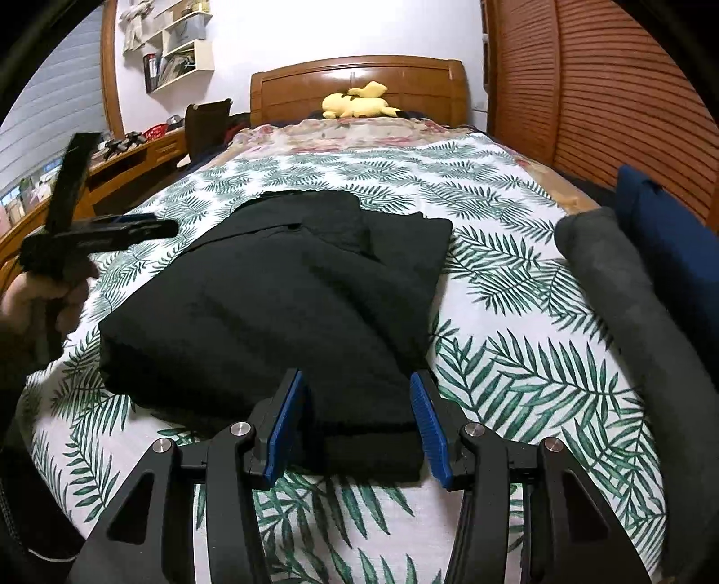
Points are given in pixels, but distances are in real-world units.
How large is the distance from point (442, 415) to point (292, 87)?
2049mm

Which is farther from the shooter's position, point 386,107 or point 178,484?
point 386,107

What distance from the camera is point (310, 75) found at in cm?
136.0

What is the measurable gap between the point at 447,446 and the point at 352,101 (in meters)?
1.807

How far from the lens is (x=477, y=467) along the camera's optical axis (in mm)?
65

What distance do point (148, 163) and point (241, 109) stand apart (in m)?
0.830

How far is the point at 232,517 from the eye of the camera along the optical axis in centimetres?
4.6

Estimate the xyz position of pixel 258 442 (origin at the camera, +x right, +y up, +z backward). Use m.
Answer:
(-0.031, -0.043, -0.076)

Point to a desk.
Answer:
(130, 157)

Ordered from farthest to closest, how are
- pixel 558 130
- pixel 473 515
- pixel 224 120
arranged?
pixel 224 120, pixel 558 130, pixel 473 515

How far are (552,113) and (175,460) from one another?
127.7cm

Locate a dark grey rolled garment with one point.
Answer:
(629, 306)

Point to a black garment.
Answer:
(287, 296)

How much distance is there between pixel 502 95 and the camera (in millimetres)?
1036

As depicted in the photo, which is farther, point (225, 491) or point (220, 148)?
point (220, 148)

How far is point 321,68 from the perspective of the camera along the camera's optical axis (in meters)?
1.335

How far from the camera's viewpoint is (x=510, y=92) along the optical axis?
94.2cm

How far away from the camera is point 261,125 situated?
154.1cm

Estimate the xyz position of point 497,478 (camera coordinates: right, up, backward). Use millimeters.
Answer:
(39, -48, -59)

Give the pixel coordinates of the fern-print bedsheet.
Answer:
[516, 359]

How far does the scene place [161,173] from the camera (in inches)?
50.61

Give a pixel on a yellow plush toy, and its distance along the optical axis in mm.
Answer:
[357,105], 1346 mm
